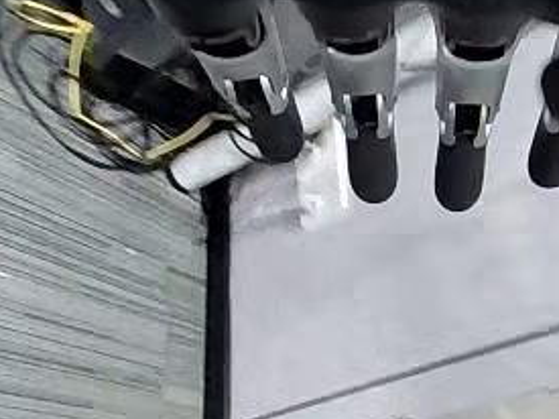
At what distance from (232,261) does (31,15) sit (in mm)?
428

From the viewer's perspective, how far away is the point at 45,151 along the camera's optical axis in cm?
97.0

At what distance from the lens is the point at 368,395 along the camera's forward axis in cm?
78.6

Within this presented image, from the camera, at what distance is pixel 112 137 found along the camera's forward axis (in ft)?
3.470

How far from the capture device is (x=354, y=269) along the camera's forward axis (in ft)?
2.891

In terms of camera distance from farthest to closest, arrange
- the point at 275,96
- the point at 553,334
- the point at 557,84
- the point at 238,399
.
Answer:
1. the point at 238,399
2. the point at 553,334
3. the point at 275,96
4. the point at 557,84

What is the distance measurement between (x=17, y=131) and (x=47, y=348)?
0.290m

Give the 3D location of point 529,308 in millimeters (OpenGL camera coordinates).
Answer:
(281, -109, -681)

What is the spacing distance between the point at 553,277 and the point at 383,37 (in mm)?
624

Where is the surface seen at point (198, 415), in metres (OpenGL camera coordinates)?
(-0.118, -0.302, -0.953)

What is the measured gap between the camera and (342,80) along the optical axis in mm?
171

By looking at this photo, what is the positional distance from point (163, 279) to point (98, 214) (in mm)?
125

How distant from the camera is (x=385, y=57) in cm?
16.3

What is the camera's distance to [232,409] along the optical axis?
3.018 ft

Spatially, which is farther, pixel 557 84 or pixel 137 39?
pixel 137 39

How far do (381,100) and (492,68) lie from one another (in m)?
0.035

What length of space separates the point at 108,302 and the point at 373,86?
822 mm

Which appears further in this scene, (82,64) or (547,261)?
(82,64)

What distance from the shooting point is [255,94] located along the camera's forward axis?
0.154 metres

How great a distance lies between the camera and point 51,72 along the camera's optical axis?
102.8 cm

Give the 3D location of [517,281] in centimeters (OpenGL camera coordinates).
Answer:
(27.5, -8.1, -70.7)

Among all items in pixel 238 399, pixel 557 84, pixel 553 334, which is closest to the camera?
pixel 557 84

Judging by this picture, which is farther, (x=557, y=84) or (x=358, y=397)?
(x=358, y=397)
